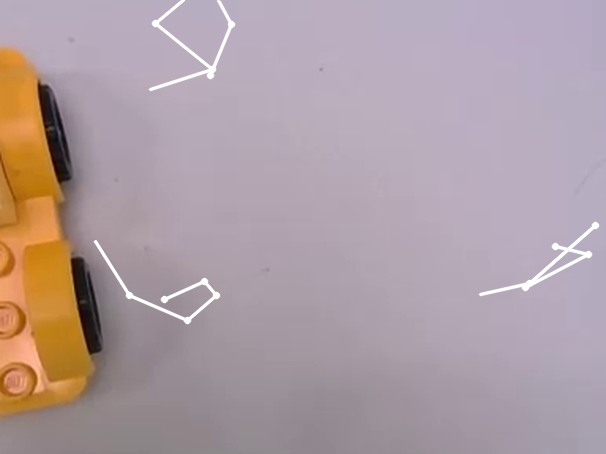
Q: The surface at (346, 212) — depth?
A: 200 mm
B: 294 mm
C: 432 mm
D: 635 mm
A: A: 200 mm
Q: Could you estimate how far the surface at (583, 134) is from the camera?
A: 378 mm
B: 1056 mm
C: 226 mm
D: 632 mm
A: C: 226 mm
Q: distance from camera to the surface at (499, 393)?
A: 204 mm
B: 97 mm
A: A: 204 mm
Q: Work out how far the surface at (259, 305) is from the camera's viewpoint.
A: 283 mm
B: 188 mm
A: B: 188 mm
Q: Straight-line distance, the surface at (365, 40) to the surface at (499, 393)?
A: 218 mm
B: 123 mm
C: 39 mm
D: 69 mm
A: B: 123 mm
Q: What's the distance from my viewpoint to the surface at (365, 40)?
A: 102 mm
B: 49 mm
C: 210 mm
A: C: 210 mm
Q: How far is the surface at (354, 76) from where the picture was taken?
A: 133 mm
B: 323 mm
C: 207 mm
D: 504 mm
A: C: 207 mm
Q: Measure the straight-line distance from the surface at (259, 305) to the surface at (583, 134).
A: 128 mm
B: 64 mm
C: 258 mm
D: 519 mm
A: A: 128 mm
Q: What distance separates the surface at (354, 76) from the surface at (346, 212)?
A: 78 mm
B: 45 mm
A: B: 45 mm
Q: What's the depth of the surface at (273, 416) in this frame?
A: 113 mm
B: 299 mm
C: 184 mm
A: C: 184 mm
